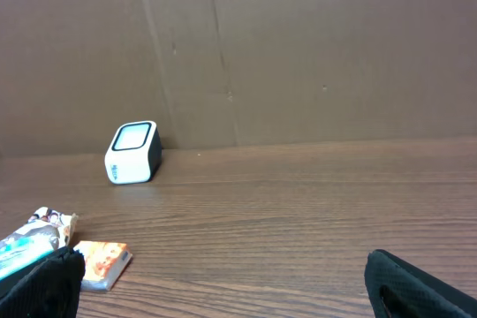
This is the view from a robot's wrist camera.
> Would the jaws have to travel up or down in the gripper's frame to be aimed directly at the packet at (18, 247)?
down
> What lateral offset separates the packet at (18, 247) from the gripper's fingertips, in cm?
left by 25.0 centimetres
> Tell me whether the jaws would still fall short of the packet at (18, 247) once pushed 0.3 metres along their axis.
nope
